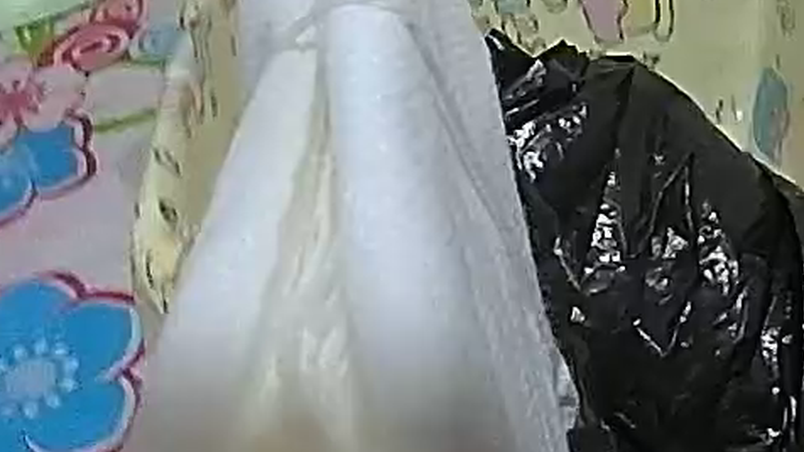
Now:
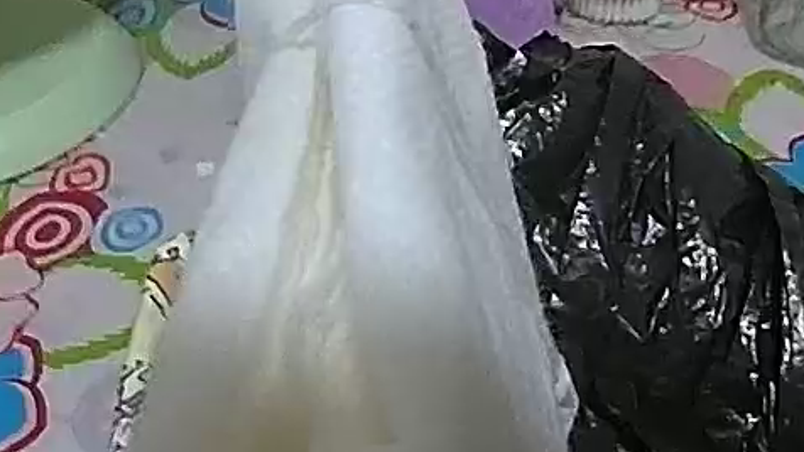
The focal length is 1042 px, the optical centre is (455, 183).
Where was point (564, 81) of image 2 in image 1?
moved
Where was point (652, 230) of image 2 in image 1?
moved
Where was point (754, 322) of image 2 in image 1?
moved
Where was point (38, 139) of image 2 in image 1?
out of view
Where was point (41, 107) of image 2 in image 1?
out of view
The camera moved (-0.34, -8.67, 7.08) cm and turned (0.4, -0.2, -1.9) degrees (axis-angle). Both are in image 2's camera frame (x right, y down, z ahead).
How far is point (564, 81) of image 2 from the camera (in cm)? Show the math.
Match in image 1: it moved, so can't triangulate
Estimated depth ≈ 13.8 cm
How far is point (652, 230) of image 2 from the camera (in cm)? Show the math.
Match in image 1: it moved, so can't triangulate
Estimated depth ≈ 13.1 cm
